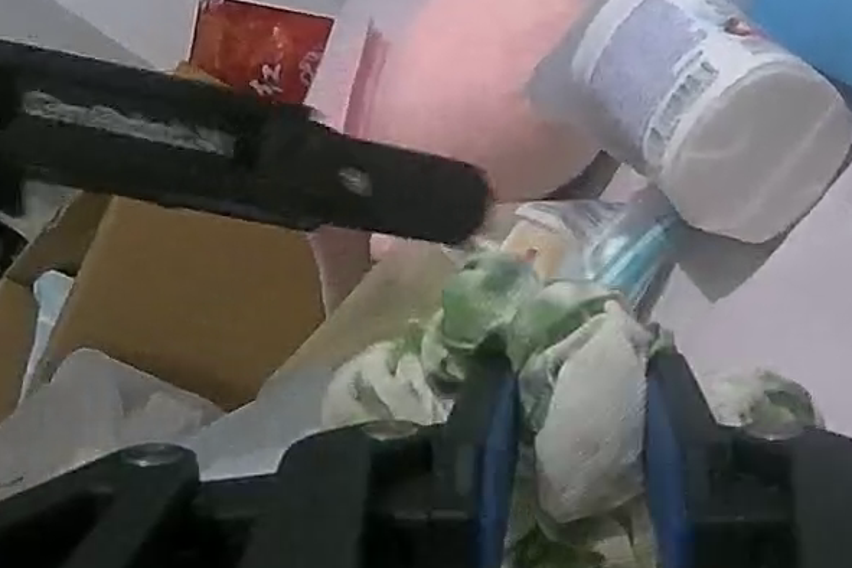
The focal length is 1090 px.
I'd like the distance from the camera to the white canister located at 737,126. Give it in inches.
About 10.0 inches

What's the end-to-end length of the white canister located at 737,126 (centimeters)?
About 7.6 centimeters

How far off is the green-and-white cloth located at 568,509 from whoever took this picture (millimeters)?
About 114 millimeters

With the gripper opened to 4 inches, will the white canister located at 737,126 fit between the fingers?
Yep

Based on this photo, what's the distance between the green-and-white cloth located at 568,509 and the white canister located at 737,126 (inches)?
About 6.0 inches

